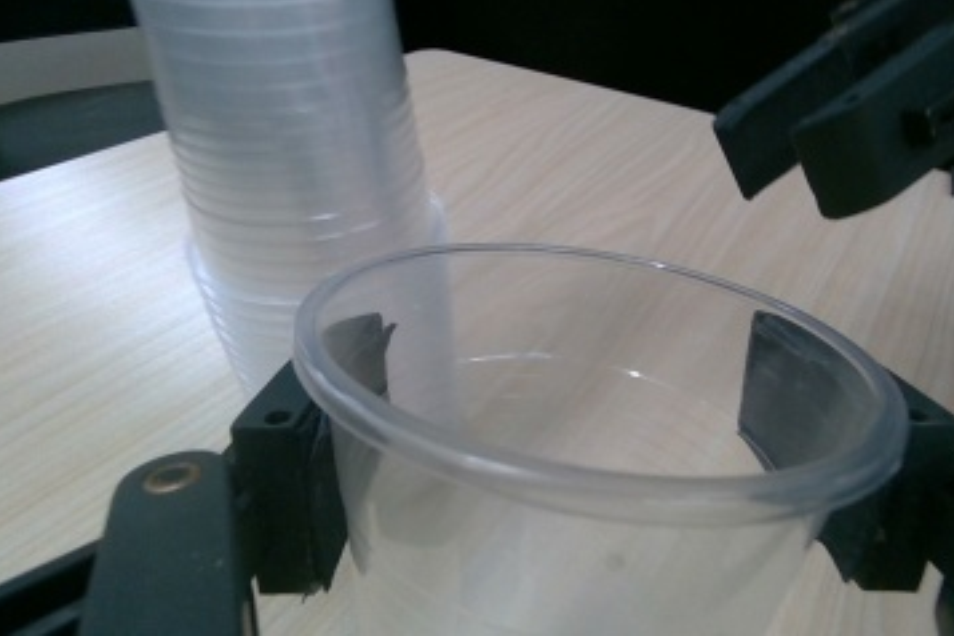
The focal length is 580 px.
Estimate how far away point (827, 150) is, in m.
0.116
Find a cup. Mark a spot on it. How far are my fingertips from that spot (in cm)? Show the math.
Where the fingertips would meet: pixel (563, 349), depth ≈ 11.2 cm
Cup: pixel (570, 498), depth ≈ 5.5 cm
Forward = object depth - fingertip depth = 5.5 - 11.2 = -5.7 cm
Right of the fingertips ≈ -0.5 cm
Down from the fingertips ≈ 1.1 cm
Total distance = sqrt(forward^2 + right^2 + down^2) = sqrt((-5.7)^2 + (-0.5)^2 + 1.1^2) = 5.8 cm
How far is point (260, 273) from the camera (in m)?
0.141
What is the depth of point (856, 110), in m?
0.110
